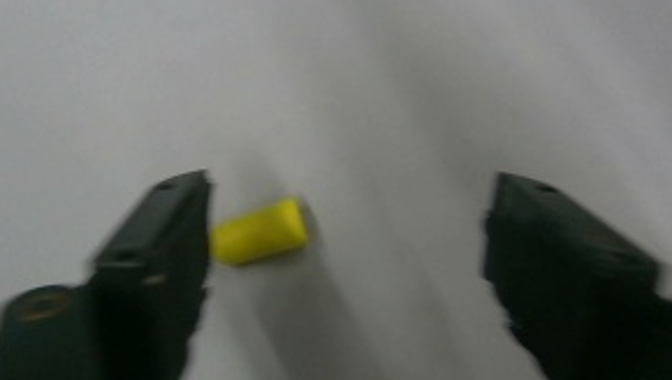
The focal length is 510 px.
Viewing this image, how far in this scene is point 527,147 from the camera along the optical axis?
0.141 meters

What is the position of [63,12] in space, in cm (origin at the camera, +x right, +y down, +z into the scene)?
(-8.1, -5.2, 14.2)

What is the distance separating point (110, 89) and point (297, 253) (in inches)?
2.78

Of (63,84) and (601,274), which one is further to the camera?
(63,84)

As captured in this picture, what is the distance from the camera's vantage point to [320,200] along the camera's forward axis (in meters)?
0.135

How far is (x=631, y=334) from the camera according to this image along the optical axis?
70 millimetres

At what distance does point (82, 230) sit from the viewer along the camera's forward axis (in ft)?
0.426

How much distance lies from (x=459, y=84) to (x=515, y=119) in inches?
0.70

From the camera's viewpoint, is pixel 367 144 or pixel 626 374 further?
pixel 367 144

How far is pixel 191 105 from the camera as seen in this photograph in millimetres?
138

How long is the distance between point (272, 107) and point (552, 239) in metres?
0.085

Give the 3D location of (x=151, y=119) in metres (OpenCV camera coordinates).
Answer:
(-0.052, -0.020, 0.137)

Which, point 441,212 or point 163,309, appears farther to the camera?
point 441,212

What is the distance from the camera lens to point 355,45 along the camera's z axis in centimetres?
14.4

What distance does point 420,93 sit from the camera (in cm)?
14.2

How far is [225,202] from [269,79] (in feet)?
0.121

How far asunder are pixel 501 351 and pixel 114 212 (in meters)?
0.107

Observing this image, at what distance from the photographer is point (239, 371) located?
4.94 inches

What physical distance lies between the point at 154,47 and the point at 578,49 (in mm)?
121

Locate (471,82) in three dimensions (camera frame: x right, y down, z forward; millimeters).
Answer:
(38, -30, 144)

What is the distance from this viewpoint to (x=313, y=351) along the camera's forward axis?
12.7cm
